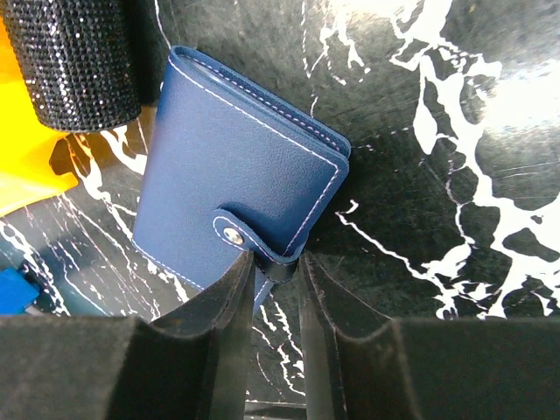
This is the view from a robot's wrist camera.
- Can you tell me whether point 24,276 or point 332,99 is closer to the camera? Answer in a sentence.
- Between point 24,276 and point 332,99, the lens is nearest to point 332,99.
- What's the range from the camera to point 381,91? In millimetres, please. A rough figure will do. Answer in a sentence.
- Along the camera's viewing axis, point 381,91 is 113 millimetres out.
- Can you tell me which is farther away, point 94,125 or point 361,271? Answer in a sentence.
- Between point 94,125 and point 361,271, the more distant from the lens is point 361,271.
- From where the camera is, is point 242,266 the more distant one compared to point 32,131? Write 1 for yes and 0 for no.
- 0
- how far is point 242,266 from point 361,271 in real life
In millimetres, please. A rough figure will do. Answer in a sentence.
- Between point 361,271 and point 242,266, the distance is 58 millimetres.
